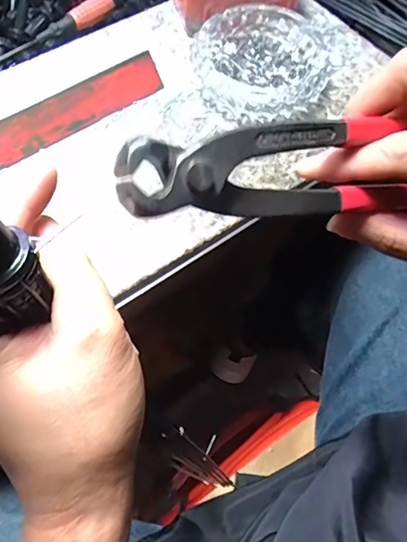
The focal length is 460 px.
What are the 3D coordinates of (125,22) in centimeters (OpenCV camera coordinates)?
(-8.1, -25.7, 46.0)

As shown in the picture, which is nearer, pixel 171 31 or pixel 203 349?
pixel 171 31

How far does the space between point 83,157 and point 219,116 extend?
0.13 metres

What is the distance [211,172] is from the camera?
0.15m

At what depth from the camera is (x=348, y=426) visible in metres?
0.48

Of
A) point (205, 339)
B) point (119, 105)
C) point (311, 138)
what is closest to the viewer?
point (311, 138)

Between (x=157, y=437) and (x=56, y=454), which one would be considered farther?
(x=157, y=437)

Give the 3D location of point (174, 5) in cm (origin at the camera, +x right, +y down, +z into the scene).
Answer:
(-3.1, -28.2, 47.4)

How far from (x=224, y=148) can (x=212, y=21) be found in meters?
0.33

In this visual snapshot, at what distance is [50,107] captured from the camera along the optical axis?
0.38 meters

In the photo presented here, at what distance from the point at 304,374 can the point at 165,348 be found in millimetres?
341

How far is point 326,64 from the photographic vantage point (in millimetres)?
416

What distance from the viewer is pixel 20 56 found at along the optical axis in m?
0.43

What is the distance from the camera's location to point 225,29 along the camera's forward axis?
43.5 cm

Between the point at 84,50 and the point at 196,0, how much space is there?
0.387ft

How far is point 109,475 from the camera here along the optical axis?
6.11 inches

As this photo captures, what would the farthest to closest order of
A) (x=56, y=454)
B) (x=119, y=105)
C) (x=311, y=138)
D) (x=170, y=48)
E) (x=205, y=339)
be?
(x=205, y=339)
(x=170, y=48)
(x=119, y=105)
(x=311, y=138)
(x=56, y=454)

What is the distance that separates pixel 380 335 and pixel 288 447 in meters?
0.18

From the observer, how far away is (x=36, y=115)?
379 millimetres

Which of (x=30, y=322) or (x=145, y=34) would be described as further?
(x=145, y=34)

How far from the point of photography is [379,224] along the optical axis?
20.2 centimetres

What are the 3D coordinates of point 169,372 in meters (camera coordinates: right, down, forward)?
(-0.073, 0.214, 0.973)

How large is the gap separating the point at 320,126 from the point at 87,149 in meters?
0.26
